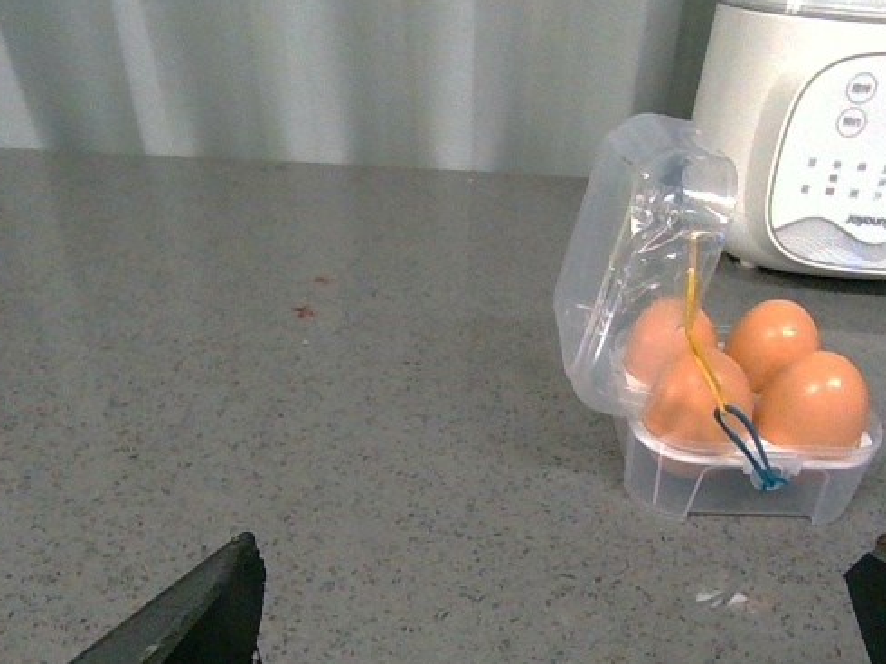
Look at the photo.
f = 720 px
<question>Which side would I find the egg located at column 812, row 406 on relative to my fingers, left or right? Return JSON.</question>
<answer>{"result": "right"}</answer>
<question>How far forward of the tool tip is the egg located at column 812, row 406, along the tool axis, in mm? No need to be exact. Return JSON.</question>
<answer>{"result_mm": 152}</answer>
